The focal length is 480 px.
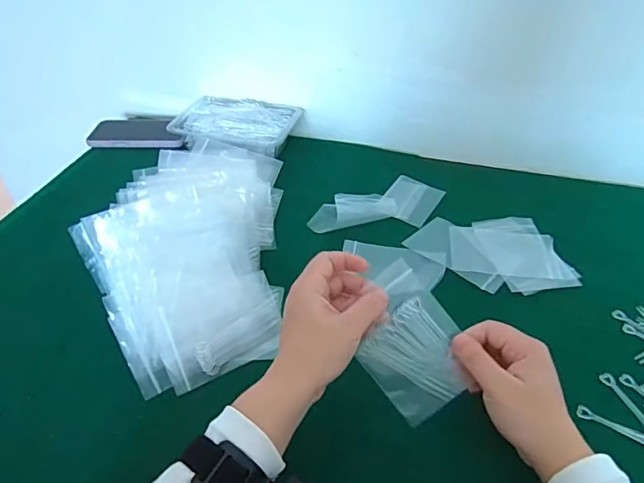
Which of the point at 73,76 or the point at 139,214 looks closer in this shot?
the point at 139,214

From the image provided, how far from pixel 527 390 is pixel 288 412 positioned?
17.5cm

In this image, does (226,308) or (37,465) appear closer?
(226,308)

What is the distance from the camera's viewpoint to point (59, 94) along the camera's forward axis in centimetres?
98.5

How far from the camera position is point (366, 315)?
36.7cm

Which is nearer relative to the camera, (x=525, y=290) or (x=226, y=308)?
(x=226, y=308)

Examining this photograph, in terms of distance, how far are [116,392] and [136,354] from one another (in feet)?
1.279

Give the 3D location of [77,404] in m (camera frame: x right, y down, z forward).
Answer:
(-0.363, 0.241, 0.705)

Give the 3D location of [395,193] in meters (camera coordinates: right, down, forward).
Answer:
(0.100, -0.065, 0.654)

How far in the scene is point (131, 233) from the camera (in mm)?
475

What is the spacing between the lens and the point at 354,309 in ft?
1.212

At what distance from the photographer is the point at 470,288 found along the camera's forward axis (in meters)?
0.525

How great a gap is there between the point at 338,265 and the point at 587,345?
0.263m

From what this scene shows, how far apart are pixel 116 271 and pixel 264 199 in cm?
18.3

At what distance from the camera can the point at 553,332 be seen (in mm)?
476

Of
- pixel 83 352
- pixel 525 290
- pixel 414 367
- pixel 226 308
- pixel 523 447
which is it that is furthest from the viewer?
pixel 83 352

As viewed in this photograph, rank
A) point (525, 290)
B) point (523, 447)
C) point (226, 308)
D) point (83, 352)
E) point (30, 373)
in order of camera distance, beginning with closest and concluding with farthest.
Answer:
point (523, 447) < point (226, 308) < point (525, 290) < point (30, 373) < point (83, 352)

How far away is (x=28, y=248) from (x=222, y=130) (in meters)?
0.298

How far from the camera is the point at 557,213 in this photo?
901mm

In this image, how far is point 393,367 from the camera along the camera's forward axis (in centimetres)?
39.5

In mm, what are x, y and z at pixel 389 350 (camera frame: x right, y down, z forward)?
(55, 89, 393)

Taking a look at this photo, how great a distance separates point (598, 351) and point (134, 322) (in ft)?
1.420

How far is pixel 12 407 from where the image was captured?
0.611m
